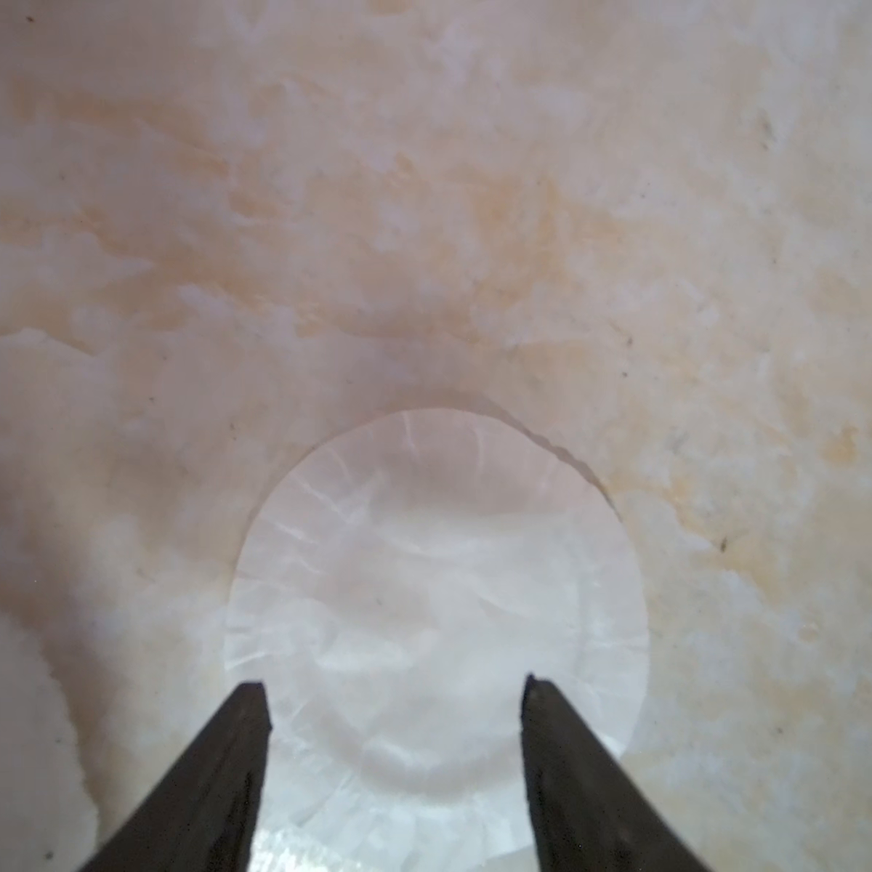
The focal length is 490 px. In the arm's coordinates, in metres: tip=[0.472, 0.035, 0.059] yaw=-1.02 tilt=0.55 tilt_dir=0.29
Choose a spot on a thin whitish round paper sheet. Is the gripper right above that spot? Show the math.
Thin whitish round paper sheet: pixel (435, 573)
Going straight down, the gripper lands at: (367, 629)
Error right in the picture: about 0.020 m
Error up in the picture: about 0.015 m
Picture right, in the arm's axes = (cos(yaw), sin(yaw)) = (cos(-1.02), sin(-1.02)) = (0.523, -0.852)
Picture up, in the arm's axes = (-sin(yaw), cos(yaw)) = (0.852, 0.523)
Move = error right * picture right + error up * picture up = 0.020 * (0.523, -0.852) + 0.015 * (0.852, 0.523) = (0.023, -0.009) m
New position = tip + move = (0.472, 0.035) + (0.023, -0.009) = (0.495, 0.026) m
Length of the move = sqrt(0.023^2 + (-0.009)^2) = 0.025 m
Lined up (within 0.02 m)? 0.025 >= 0.02, so no
